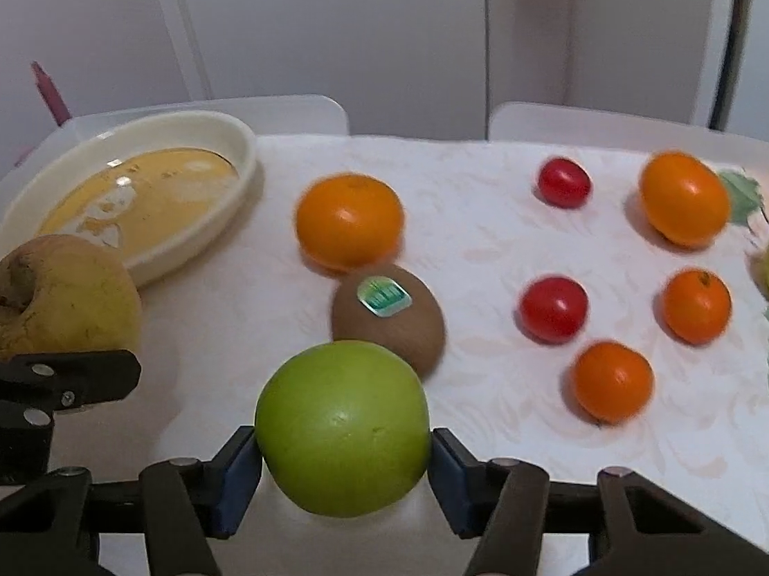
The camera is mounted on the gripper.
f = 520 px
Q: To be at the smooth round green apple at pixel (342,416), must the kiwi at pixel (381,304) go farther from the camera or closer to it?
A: closer
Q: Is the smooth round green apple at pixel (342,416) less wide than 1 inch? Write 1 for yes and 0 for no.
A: 0
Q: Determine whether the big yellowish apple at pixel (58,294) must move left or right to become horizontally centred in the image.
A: right
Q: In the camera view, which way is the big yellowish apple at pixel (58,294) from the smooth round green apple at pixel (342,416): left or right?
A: left
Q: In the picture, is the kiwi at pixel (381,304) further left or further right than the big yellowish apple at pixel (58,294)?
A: right
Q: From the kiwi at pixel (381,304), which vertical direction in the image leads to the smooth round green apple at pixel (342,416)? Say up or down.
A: down
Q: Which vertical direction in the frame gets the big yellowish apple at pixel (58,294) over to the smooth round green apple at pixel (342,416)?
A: down
